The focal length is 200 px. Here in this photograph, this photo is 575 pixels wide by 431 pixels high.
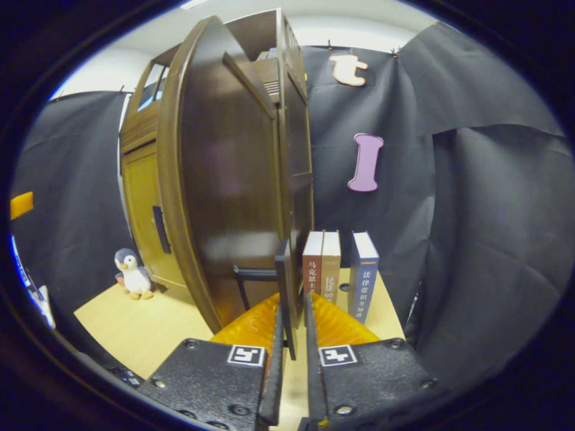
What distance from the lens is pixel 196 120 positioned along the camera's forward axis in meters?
0.09

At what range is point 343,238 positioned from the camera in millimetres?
946

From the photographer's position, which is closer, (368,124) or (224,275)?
(224,275)

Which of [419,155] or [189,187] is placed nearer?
[189,187]

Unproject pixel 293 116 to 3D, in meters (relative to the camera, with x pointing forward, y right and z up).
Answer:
(0.373, 0.011, 0.250)

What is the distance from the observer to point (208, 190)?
0.364 ft

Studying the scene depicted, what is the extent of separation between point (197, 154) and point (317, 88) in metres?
0.99

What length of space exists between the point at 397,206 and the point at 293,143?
28.52 inches

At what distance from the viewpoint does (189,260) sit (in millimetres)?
92

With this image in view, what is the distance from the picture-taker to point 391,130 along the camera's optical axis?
2.519 ft

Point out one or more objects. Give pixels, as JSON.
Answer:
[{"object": "toy penguin", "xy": [133, 275]}]

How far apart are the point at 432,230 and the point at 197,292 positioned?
1.03 m

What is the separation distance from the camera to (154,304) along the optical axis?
539 millimetres

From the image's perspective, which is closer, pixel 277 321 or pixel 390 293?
pixel 277 321

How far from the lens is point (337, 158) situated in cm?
85.3

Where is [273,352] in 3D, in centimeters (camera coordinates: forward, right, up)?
(6.5, -0.7, -6.9)

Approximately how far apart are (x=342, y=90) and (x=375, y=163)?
18.50 inches

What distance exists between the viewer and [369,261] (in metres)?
0.35
